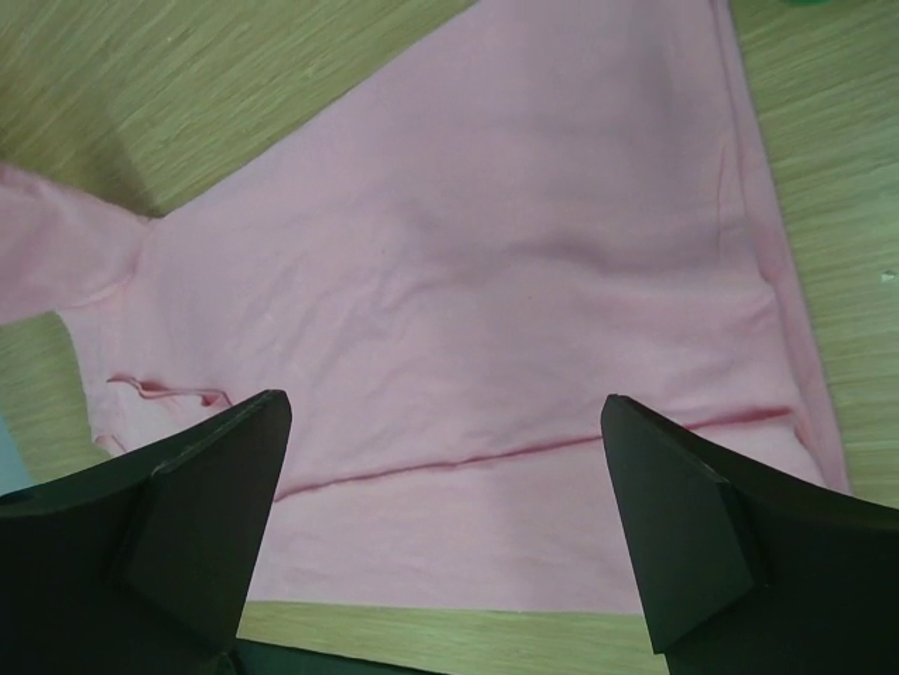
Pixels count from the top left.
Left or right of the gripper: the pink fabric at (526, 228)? right
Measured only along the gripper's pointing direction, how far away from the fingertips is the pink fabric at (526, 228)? 0.151 metres
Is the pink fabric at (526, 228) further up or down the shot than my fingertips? up
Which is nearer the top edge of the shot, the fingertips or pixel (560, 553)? the fingertips
